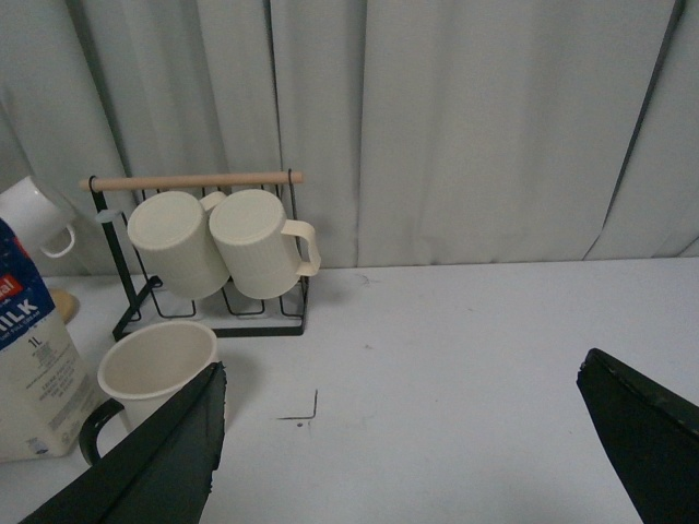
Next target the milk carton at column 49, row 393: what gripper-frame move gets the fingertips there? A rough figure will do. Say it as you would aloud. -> Left: ten inches, then down: eight inches, then forward: seven inches
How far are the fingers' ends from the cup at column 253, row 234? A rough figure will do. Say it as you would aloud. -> Thirteen inches
